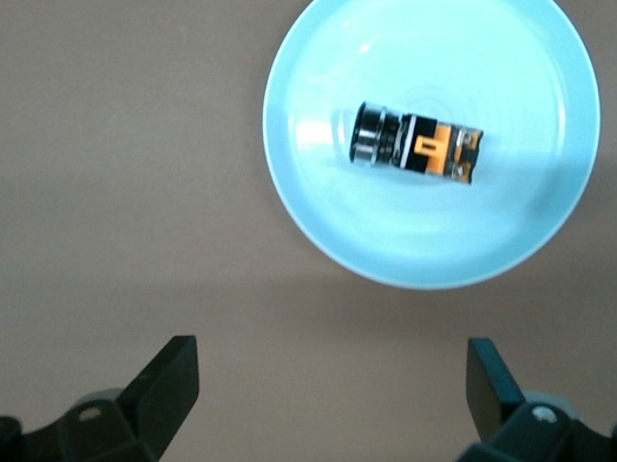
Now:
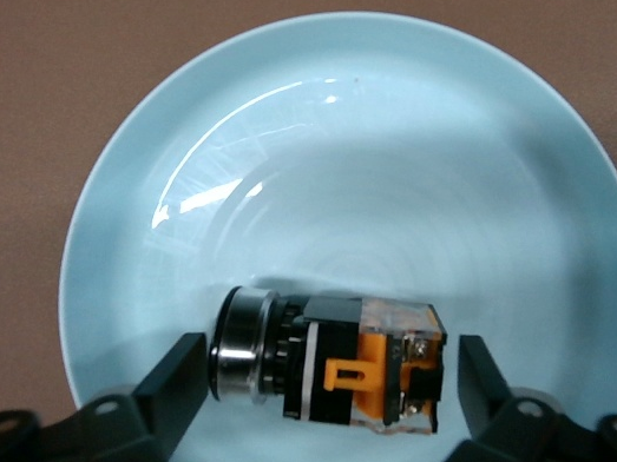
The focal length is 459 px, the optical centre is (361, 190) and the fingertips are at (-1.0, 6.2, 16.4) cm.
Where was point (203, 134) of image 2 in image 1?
[342, 24]
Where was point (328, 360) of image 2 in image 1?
[418, 137]
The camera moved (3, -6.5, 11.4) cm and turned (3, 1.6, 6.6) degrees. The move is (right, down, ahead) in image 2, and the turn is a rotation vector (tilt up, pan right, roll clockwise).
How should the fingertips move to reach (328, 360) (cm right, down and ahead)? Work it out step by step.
Same point in image 1: (418, 137)
Lens distortion: small
With the camera's turn undone = (418, 137) rotated by (-3, -1.6, -6.6) degrees = (400, 156)
Disparity in y = 156 − 360 = -204 px
Pixels from centre = 156 − 190 = -34 px
Depth = (focal length × move down − pixels from centre × move ahead) ÷ disparity = (459 × (-6.5) − (-34) × 11.4) ÷ (-204) = (-2983.5 − (-387.6)) ÷ (-204) = -2595.9 ÷ (-204) = 12.7 cm
Right of the camera = (x − centre x) × depth ÷ focal length = (328 − 361) × 12.7 ÷ 459 = -0.9 cm
Down from the camera = (y − centre y) × depth ÷ focal length = (360 − 190) × 12.7 ÷ 459 = 4.7 cm
Offset = (right, down, depth) − fingertips = (-0.9, 4.7, 12.7) − (-1.0, 6.2, 16.4) = (0.1, -1.5, -3.7) cm
Between the fingers? maybe
